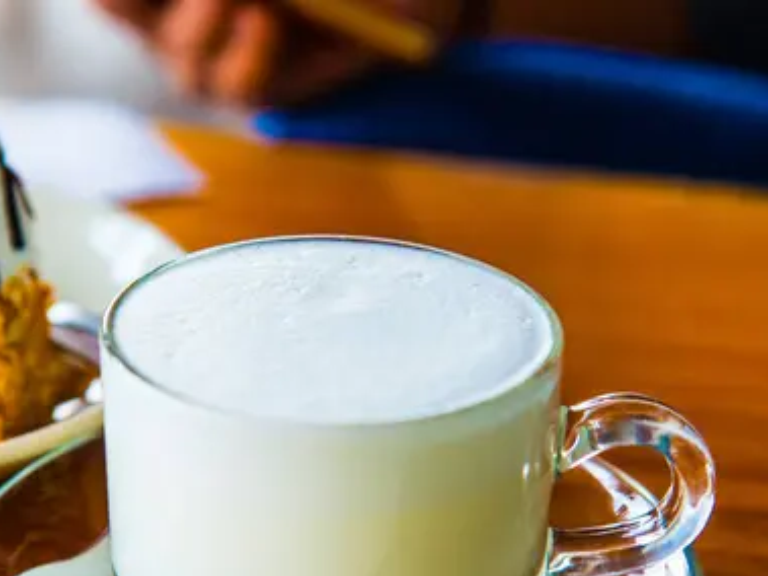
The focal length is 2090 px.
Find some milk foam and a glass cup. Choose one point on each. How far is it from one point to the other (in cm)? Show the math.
Milk foam: pixel (333, 329), depth ≈ 37.2 cm
Glass cup: pixel (369, 512), depth ≈ 35.7 cm
Gap in the image plane ≈ 3.2 cm
Depth gap = 37.2 − 35.7 = 1.5 cm
Total distance = √(gap in the image plane² + depth gap²) = √(3.2² + 1.5²) = 3.5 cm
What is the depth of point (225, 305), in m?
0.38
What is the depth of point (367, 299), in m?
0.39
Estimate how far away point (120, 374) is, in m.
0.37
